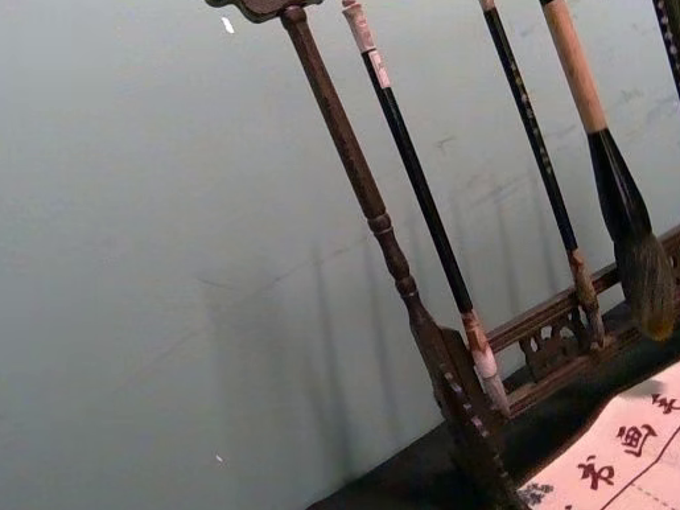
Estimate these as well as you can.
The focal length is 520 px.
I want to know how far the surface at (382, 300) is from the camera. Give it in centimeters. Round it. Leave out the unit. 40
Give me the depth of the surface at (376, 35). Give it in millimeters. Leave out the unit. 368
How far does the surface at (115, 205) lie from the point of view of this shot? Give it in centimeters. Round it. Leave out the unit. 34
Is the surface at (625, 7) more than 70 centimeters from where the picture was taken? nope
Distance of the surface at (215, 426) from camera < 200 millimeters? nope
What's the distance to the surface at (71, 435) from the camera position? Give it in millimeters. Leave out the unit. 357
